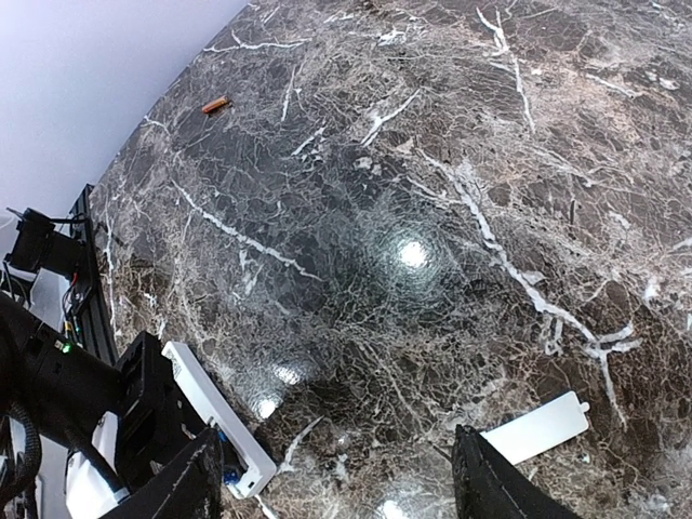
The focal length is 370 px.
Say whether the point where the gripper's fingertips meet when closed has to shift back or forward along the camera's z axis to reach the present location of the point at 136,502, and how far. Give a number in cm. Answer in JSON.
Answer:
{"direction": "back", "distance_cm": 3.8}

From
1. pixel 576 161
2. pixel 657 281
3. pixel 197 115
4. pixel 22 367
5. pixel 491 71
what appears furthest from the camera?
pixel 197 115

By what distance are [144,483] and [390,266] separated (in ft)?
0.669

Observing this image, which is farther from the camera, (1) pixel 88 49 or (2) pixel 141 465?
(1) pixel 88 49

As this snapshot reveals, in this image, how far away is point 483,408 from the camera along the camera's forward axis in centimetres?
18.6

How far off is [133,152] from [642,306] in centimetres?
67.3

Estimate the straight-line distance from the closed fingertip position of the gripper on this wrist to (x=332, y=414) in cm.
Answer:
14.3

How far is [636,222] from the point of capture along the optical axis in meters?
0.172

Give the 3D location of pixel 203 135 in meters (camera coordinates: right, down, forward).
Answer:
(-0.167, -0.158, 0.431)

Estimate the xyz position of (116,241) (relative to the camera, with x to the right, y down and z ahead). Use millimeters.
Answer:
(-311, -27, 462)

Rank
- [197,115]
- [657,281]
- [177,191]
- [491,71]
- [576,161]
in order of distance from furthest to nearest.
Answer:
[197,115], [177,191], [491,71], [576,161], [657,281]

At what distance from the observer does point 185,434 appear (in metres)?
0.193

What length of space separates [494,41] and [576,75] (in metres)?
0.082

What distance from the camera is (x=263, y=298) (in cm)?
29.0

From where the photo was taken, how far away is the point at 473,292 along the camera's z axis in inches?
8.34

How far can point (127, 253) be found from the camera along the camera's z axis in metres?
0.432

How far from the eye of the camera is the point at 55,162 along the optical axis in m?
0.563

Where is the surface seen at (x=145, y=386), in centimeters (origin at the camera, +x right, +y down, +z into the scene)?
(-9.2, 6.1, 15.6)

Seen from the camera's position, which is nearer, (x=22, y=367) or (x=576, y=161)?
(x=22, y=367)

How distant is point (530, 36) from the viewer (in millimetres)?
248

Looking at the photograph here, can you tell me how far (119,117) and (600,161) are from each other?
2.413 ft

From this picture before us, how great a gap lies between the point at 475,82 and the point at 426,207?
0.387 ft

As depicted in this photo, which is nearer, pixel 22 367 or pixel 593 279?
pixel 22 367

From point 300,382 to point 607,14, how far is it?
0.404 meters

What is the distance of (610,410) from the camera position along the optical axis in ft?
0.490

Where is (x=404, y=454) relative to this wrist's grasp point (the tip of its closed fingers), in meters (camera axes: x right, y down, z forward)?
(0.041, 0.063, 0.104)

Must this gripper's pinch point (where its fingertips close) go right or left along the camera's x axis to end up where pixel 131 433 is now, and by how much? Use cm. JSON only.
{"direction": "left", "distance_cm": 10.5}
